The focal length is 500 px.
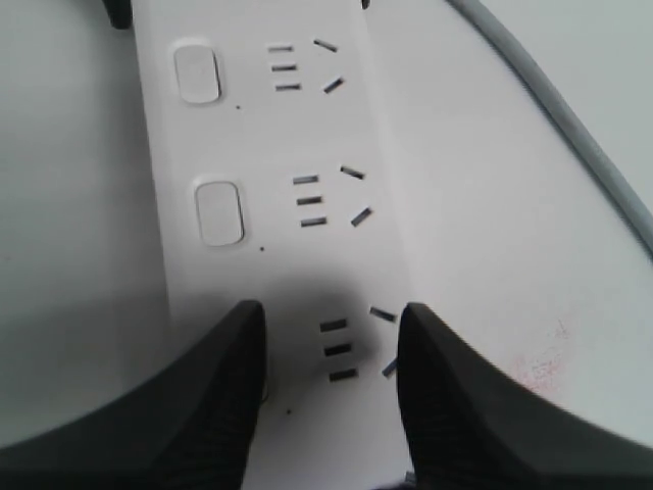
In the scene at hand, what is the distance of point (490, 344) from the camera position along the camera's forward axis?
17.4 cm

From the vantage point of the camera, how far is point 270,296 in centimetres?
13.3

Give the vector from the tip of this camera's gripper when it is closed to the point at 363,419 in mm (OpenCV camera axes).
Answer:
(8, 17, 10)

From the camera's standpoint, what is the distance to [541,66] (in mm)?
205

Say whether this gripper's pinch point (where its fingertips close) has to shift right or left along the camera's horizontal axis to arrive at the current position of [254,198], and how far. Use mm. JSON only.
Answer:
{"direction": "left", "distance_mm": 21}

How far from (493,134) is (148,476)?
17.6 centimetres

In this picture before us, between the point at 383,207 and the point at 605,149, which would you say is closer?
the point at 383,207

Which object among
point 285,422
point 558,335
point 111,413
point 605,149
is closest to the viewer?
point 111,413

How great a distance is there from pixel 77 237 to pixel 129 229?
0.049ft

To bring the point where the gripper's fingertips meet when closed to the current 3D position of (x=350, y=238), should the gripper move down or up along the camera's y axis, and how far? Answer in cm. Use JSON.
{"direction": "up", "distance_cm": 3.0}

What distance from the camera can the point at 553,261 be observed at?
18.7 cm

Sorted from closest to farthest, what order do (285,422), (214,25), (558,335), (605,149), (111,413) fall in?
(111,413) < (285,422) < (214,25) < (558,335) < (605,149)

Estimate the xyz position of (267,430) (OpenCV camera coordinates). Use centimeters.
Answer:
(-1.4, 5.1, 12.5)

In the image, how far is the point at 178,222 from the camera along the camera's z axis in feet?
0.44

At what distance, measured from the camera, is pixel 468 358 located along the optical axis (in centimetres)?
9.0

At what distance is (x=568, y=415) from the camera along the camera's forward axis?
7.2 centimetres

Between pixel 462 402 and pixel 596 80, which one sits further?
pixel 596 80

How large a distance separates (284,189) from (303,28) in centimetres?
5.2

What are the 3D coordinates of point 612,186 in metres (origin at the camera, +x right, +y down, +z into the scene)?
(0.112, -0.015, 0.198)

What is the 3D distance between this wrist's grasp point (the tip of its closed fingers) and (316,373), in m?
0.01

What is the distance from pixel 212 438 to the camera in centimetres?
7.3

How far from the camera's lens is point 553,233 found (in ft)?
0.62

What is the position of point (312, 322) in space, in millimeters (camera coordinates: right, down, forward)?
(-3, 26, 133)

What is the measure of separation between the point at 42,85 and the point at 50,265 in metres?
0.06

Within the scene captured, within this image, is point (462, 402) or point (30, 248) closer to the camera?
point (462, 402)

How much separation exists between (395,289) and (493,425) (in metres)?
0.07
